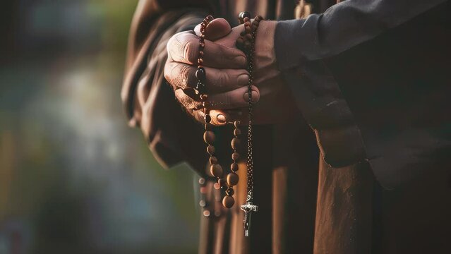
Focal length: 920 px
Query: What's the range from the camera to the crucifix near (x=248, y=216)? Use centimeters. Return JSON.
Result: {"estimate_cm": 67.7}
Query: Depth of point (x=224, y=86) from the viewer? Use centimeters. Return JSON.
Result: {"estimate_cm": 63.7}
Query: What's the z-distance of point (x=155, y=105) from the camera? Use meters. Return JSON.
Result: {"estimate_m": 0.759}
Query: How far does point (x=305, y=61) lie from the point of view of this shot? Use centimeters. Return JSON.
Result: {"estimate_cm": 63.2}
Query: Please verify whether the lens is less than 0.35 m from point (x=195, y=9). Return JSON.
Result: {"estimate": false}
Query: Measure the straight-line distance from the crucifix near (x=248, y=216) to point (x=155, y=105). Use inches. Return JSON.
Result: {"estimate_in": 5.5}
